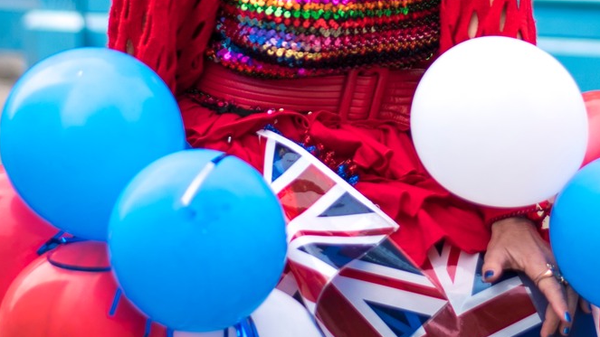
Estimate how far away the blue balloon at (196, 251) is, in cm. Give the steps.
Endpoints: (196, 149), (196, 332)
Physical span ≈ 23.5 cm
Apparent span = 332 - 149 = 183 px
Focal length ≈ 2050 px
Distance = focal length × physical span / apparent span = 2050 × 23.5 / 183 = 263.3 cm
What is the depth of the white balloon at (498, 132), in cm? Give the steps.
Endpoints: (409, 121), (587, 121)
Physical span ≈ 25.1 cm
Apparent span = 587 - 409 = 178 px
Distance = focal length × physical span / apparent span = 2050 × 25.1 / 178 = 289.1 cm
